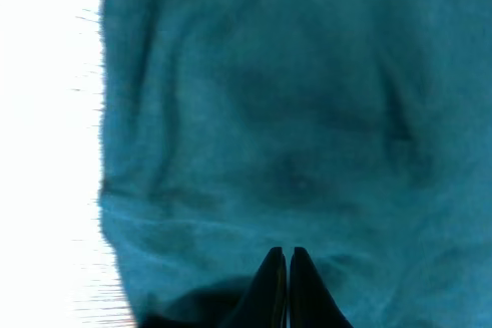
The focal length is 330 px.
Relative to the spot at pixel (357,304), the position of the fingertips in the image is higher.
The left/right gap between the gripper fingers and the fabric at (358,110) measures 26 millimetres to the right.
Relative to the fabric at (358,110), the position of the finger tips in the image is lower.
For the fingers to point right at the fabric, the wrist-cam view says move up.
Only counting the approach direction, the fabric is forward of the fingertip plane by 46 millimetres.
